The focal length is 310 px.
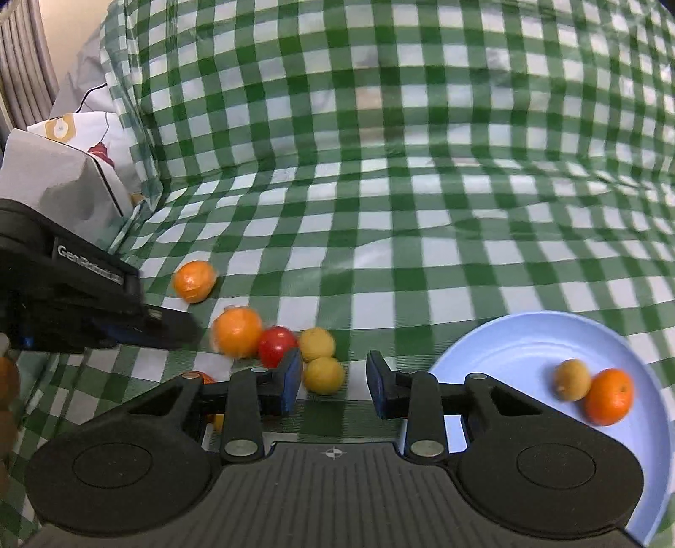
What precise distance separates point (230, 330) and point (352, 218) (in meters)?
0.173

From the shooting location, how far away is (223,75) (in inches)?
13.46

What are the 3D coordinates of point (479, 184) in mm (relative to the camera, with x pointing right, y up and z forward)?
(165, 111, 323)

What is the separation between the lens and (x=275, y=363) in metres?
0.201

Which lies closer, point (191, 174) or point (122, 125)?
point (122, 125)

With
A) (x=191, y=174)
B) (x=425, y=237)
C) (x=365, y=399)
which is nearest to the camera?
(x=365, y=399)

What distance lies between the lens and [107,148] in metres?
0.327

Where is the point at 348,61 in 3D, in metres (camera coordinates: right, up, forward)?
(0.016, 0.279, 0.329)

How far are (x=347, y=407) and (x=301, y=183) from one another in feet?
0.945

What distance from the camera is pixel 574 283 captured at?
0.710 ft

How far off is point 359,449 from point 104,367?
10.59 inches

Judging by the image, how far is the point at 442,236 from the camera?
0.911ft

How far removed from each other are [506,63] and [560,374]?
1.261ft

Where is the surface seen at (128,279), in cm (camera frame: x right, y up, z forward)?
(-7.5, 0.1, 9.6)

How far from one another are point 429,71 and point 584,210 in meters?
0.257

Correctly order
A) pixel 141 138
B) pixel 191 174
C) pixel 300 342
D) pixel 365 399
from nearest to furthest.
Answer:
pixel 365 399, pixel 300 342, pixel 141 138, pixel 191 174

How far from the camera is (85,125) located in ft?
1.083

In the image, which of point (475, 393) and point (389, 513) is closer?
point (389, 513)

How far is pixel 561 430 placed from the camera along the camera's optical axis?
5.3cm

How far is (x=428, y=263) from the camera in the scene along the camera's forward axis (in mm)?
258

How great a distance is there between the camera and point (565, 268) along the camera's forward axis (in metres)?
0.229

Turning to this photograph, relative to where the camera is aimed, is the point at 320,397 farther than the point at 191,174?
No

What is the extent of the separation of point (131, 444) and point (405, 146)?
0.430 m
